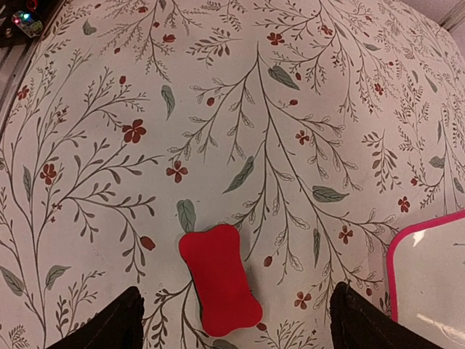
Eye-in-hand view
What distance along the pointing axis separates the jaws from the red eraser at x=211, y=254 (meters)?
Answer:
0.047m
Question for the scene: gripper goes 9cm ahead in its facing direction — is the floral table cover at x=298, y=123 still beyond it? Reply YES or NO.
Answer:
YES
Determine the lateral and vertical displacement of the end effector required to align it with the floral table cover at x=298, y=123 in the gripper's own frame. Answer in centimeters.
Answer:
5.3cm to the right, 4.0cm up
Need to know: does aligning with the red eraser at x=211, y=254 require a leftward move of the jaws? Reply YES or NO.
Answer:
YES
